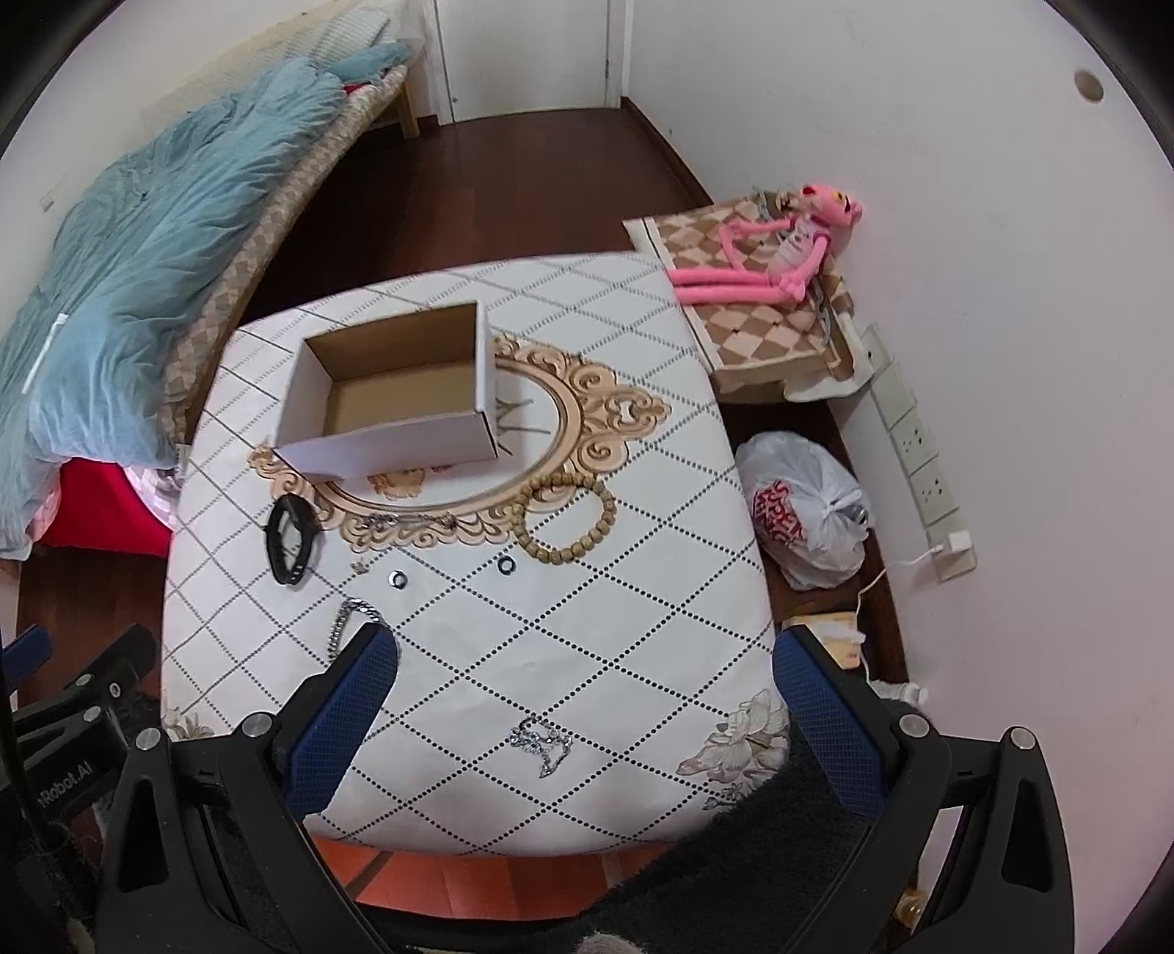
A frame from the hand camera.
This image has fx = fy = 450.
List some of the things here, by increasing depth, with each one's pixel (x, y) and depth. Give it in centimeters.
black wristwatch: [300, 511], 32.5 cm
wooden bead bracelet: [545, 555], 33.6 cm
silver chain bracelet: [445, 520], 35.2 cm
white cardboard box: [412, 390], 40.1 cm
white power adapter: [957, 542], 47.4 cm
white plastic bag: [811, 515], 63.9 cm
pink panther plush toy: [799, 257], 66.3 cm

